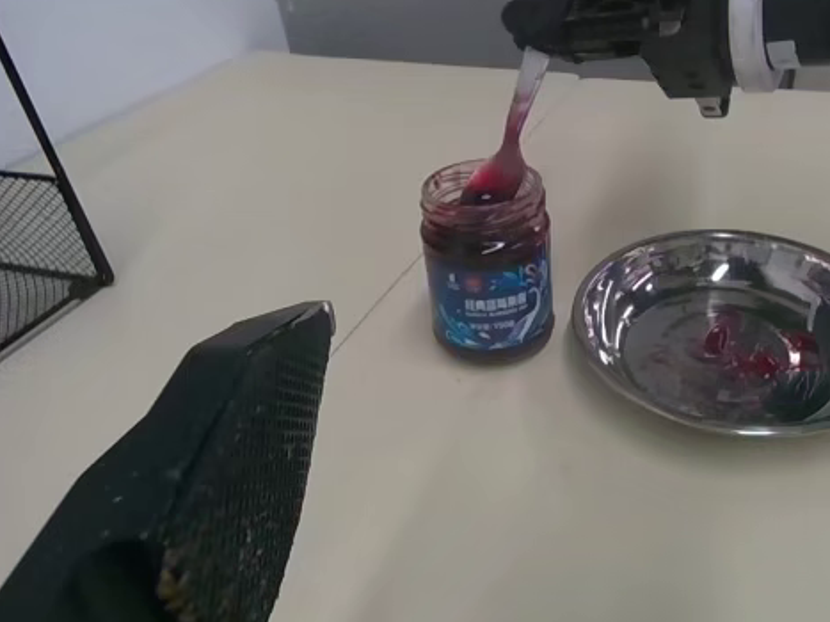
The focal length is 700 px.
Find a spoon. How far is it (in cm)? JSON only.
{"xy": [494, 182], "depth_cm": 29.7}
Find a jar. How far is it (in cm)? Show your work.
Location: (484, 249)
Opposite edges: (427, 264), (547, 258)
Span in pixels = sqrt((547 - 427)^2 + (264 - 258)^2) = 120 px
Real span ≈ 5.4 cm
Depth = focal length * real span / span in pixels = 700 * 5.4 / 120 = 31.5 cm
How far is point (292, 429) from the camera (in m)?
0.083
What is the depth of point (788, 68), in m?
0.264
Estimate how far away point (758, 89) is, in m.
0.280
